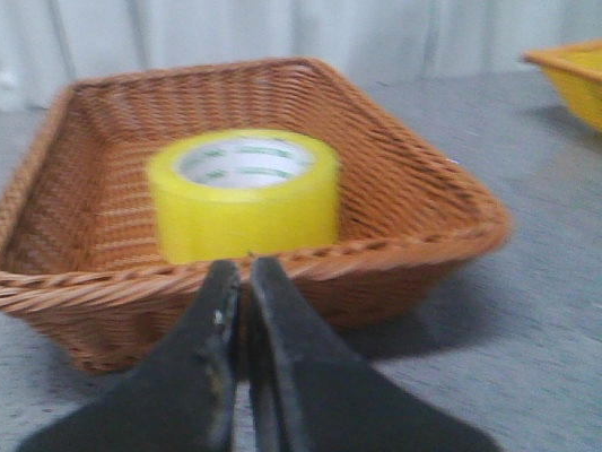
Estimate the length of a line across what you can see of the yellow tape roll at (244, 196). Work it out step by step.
Real span ≈ 10.4 cm
Edges: (153, 204), (338, 180)
Apparent span = √((338 - 153)² + (204 - 180)²) = 187 px
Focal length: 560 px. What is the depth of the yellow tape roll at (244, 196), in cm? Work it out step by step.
Depth = focal length × real span / apparent span = 560 × 10.4 / 187 = 31.1 cm
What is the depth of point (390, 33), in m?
0.66
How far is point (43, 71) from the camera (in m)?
0.64
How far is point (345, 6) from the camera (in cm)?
64.4
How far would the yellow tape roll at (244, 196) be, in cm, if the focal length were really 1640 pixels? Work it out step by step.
Depth = focal length × real span / apparent span = 1640 × 10.4 / 187 = 91.2 cm
